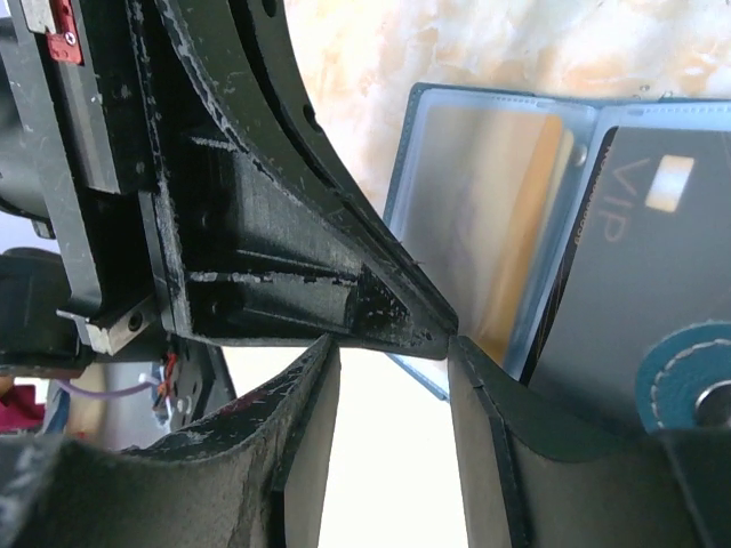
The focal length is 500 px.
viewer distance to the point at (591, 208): 12 centimeters
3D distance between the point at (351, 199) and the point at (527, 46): 8 centimeters
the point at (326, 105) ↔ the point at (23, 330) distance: 26 centimeters
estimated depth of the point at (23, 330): 35 centimeters
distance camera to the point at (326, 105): 26 centimeters
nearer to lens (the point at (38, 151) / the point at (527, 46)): The point at (38, 151)
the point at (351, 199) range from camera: 14 centimeters
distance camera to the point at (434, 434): 17 centimeters
